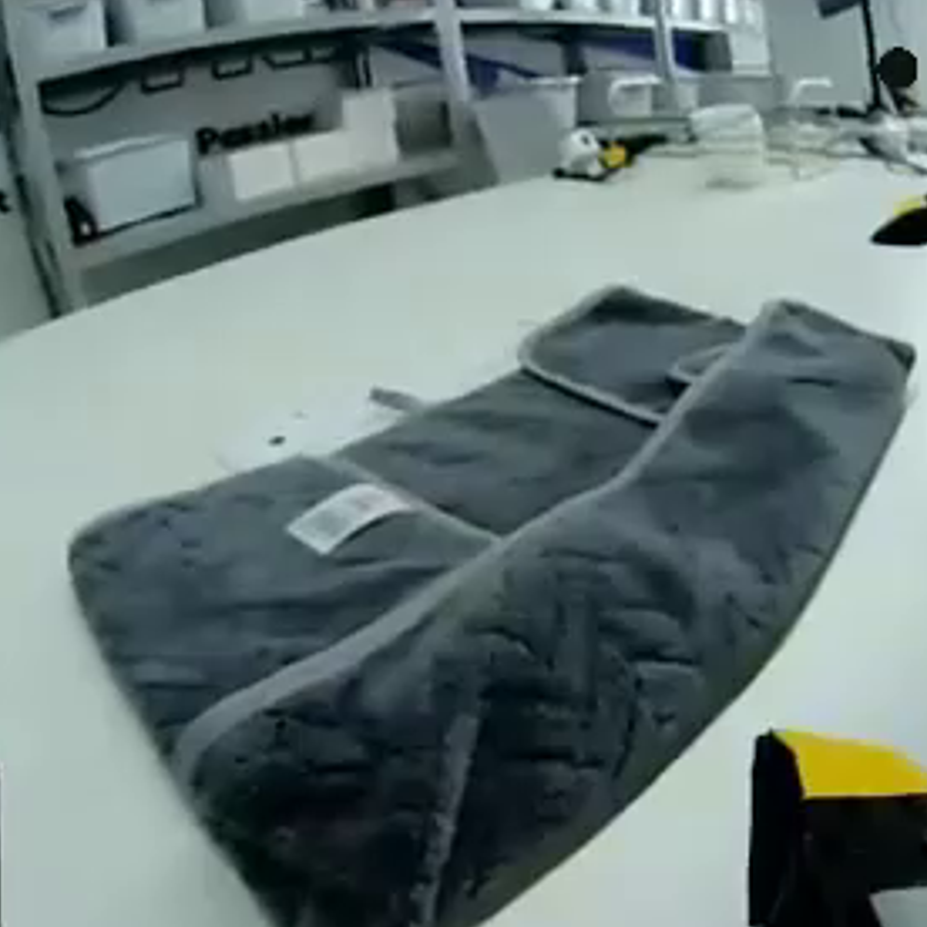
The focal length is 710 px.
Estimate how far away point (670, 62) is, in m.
3.057
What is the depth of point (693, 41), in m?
3.945
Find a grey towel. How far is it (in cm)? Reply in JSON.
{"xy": [492, 606], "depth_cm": 19.6}
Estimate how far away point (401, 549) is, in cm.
29.0
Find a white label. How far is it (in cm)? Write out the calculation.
Pixel: (350, 512)
Opposite edges: (298, 540), (394, 492)
Size in the image = √((394 − 298)² + (540 − 492)²) = 107 px
Physical size ≈ 5.0 cm
Depth = focal length × physical size ÷ size in the image = 710 × 5.0 ÷ 107 = 33.2 cm
